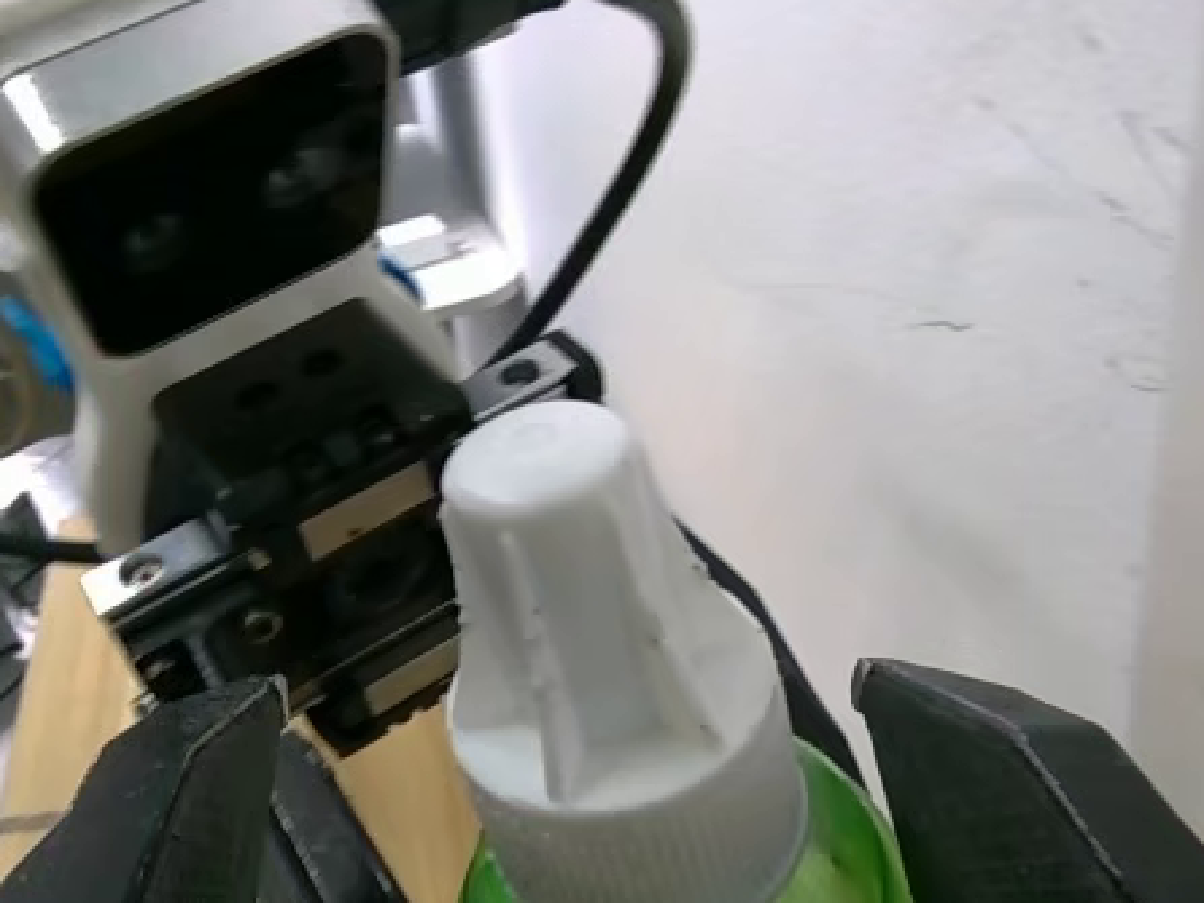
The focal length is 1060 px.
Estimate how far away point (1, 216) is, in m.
0.115
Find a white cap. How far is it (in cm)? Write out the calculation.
Pixel: (620, 723)
Opposite edges: (451, 735), (758, 626)
Apparent size = √((758 − 451)² + (735 − 626)²) = 326 px
Real size ≈ 2.7 cm
Distance from the camera = focal length × real size / apparent size = 1060 × 2.7 / 326 = 8.8 cm
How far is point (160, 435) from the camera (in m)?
0.147
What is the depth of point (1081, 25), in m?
0.164
